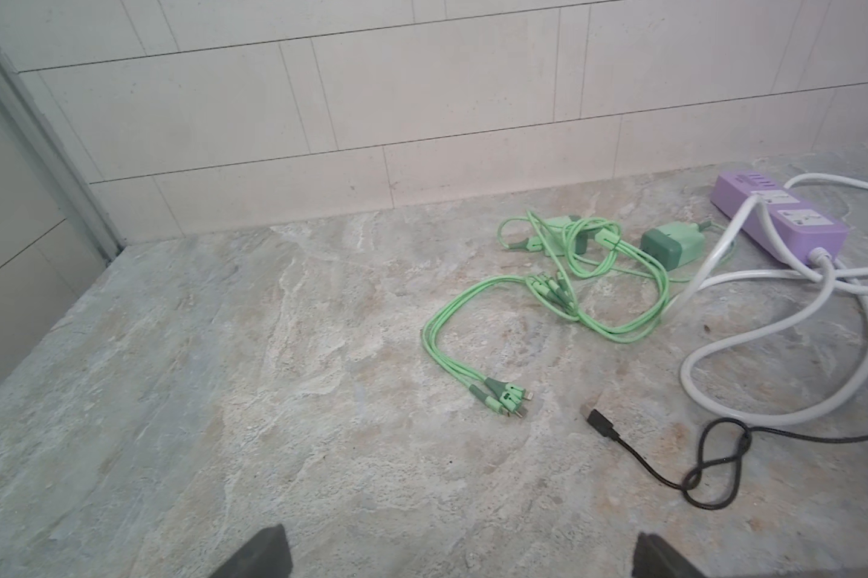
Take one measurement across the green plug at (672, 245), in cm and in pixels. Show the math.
Real size ≈ 5.0 cm
Edges: (670, 270), (675, 222)
Apparent size = sqrt((675 - 670)^2 + (270 - 222)^2) = 48 px
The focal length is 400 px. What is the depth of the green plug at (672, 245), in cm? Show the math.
Distance from the camera = focal length * real size / apparent size = 400 * 5.0 / 48 = 41.7 cm
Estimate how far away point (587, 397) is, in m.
0.307
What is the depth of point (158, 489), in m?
0.282
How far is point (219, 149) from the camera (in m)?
0.534
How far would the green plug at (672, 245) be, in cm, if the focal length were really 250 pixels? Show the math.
Distance from the camera = focal length * real size / apparent size = 250 * 5.0 / 48 = 26.0 cm
